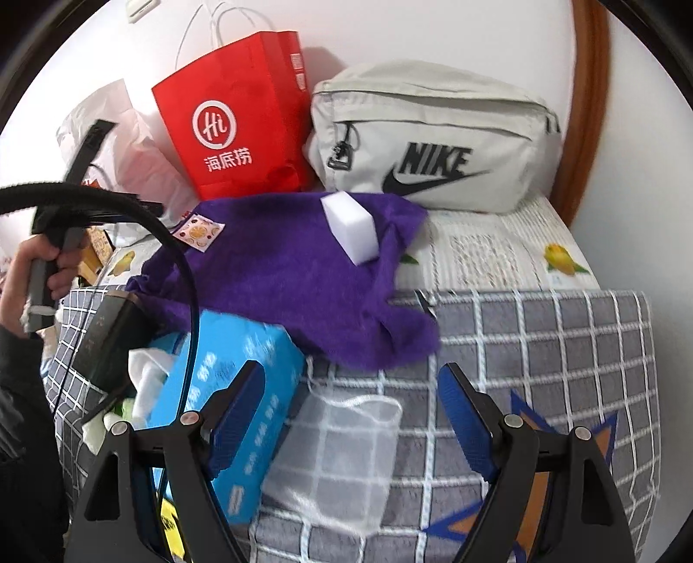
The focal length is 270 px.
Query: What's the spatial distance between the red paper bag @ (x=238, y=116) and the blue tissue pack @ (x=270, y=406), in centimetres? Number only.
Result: 36.8
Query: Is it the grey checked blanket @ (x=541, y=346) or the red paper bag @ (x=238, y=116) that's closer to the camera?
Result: grey checked blanket
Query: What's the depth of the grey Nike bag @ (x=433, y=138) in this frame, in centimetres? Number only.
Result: 27.1
